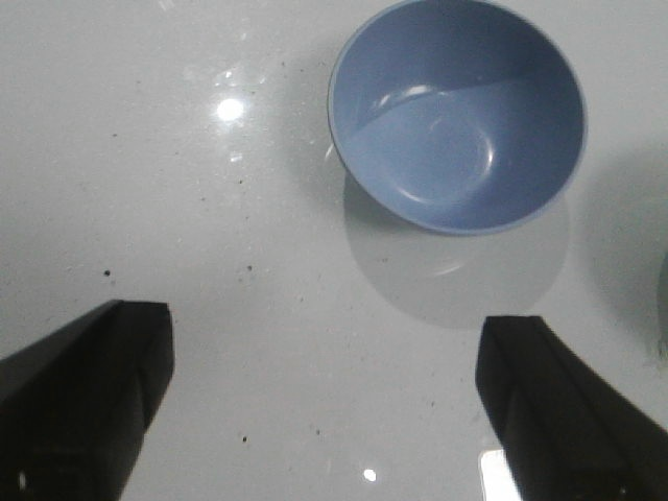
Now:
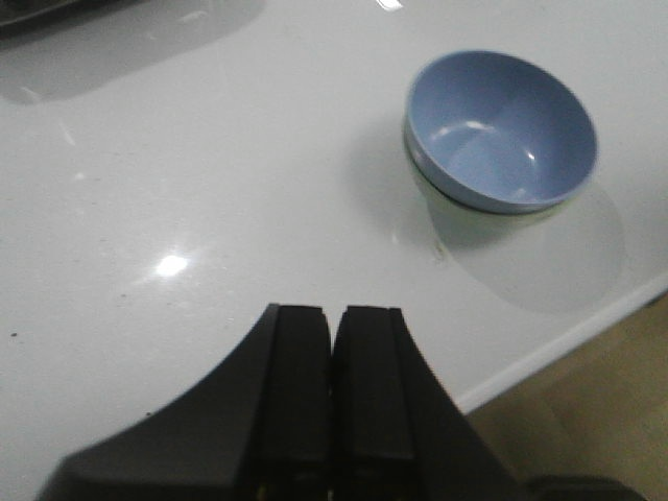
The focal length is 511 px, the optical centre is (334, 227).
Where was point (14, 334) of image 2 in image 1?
[110, 274]
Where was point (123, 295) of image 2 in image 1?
[249, 270]
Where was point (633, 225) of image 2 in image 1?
out of view
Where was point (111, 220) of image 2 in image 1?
[253, 160]
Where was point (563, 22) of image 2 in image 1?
out of view
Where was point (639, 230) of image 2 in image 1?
out of view
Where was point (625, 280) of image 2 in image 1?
out of view
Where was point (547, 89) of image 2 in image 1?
out of view
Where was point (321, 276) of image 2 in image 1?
hidden
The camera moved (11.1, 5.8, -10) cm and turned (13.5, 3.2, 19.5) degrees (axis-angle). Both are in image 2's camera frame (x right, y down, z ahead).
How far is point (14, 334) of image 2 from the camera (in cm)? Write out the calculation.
In image 1: (110, 274)
Lens distortion: small
Corrected for the turn = (110, 274) rotated by (-13.5, -3.2, -19.5) degrees = (111, 488)
Shift in y = 488 - 334 = 154 px
Pixels from centre = 488 - 227 = 261 px
Depth = (focal length · move down - pixels from centre · move ahead) / shift = (511 · 5.8 - 261 · (-10)) / 154 = (2963.8 - (-2610)) / 154 = 5573.8 / 154 = 36.2 cm
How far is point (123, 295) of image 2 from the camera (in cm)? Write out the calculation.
In image 1: (249, 270)
Lens distortion: small
Corrected for the turn = (249, 270) rotated by (-13.5, -3.2, -19.5) degrees = (256, 428)
Shift in x = 256 - 123 = 133 px
Pixels from centre = 256 - 334 = -78 px
Depth = (focal length · move right - pixels from centre · move ahead) / shift = (511 · 11.1 - (-78) · (-10)) / 133 = (5672.1 - 780) / 133 = 4892.1 / 133 = 36.8 cm
